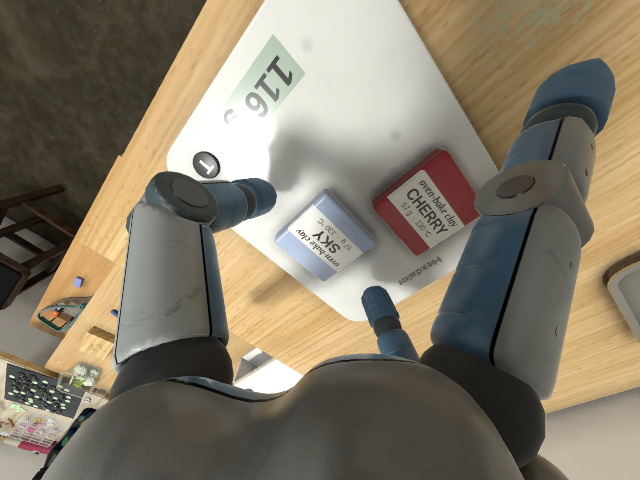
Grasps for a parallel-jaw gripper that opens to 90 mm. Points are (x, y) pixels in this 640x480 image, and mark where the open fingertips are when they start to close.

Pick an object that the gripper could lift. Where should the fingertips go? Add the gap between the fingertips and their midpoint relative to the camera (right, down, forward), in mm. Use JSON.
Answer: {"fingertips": [[292, 186], [361, 266]], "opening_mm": 86, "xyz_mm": [8, -7, 174]}

